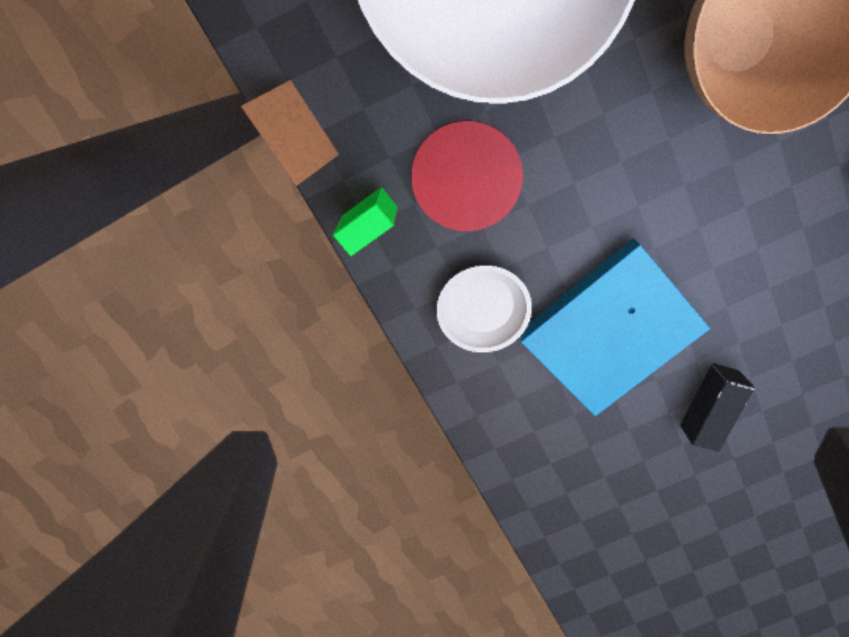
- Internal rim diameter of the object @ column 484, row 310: 7 cm
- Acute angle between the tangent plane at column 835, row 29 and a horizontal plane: 62 deg
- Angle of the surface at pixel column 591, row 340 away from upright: 90 deg
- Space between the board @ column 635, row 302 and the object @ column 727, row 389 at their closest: 4 cm
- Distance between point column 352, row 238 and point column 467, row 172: 10 cm
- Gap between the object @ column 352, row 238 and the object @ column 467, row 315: 7 cm
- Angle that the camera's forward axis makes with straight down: 26 deg
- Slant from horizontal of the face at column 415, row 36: 44 deg
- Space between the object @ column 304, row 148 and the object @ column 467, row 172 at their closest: 6 cm
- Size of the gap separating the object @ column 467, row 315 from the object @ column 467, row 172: 3 cm
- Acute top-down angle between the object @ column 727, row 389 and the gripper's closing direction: 70 deg
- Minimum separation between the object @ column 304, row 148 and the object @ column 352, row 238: 4 cm
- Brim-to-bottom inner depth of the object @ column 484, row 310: 1 cm
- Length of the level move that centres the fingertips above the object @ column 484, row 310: 14 cm
